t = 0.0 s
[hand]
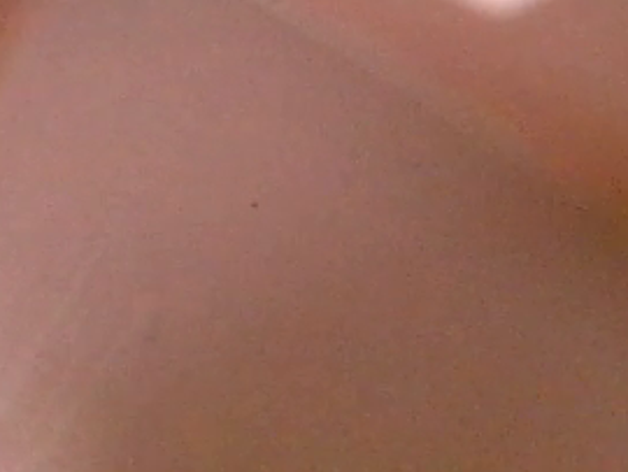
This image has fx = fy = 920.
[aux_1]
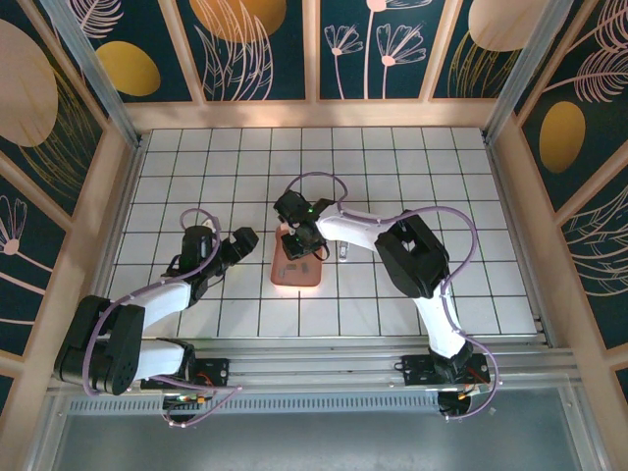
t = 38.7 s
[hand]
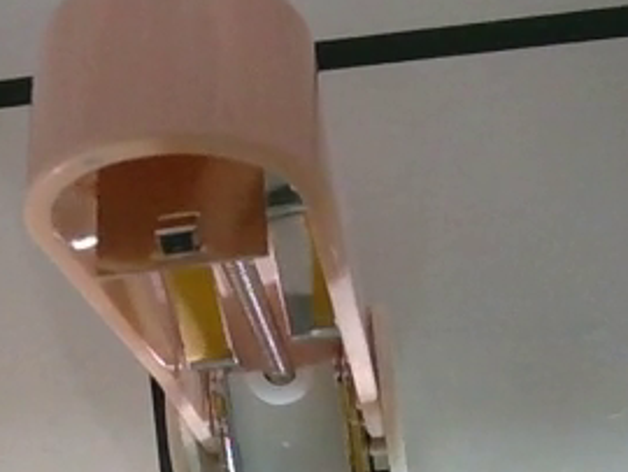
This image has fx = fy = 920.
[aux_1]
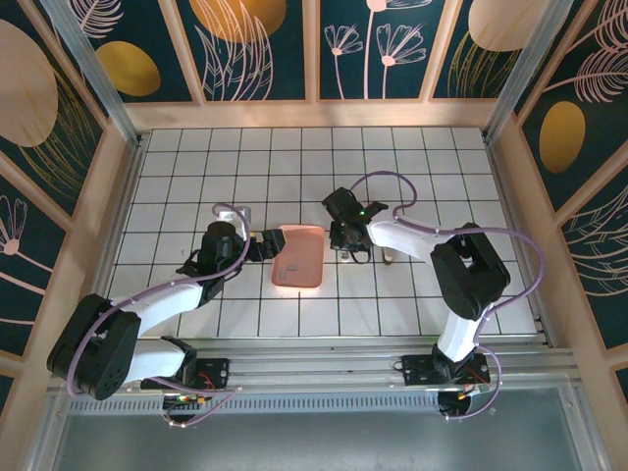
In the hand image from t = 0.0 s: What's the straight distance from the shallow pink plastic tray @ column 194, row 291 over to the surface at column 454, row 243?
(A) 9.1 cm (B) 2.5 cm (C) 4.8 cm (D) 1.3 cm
(B) 2.5 cm
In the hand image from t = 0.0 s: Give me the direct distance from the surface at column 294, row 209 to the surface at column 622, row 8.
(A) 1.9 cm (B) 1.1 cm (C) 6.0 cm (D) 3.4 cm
(D) 3.4 cm
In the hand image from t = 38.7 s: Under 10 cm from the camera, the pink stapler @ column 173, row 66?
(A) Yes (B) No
(A) Yes
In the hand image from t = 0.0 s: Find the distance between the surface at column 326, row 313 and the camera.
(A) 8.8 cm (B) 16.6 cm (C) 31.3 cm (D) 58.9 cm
(A) 8.8 cm
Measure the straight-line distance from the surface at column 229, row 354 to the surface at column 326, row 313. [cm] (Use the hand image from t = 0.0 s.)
1.1 cm.
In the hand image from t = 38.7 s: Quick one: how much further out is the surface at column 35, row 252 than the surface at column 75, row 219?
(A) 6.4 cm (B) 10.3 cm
(A) 6.4 cm
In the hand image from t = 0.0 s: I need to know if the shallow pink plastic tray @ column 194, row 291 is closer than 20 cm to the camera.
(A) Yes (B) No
(A) Yes
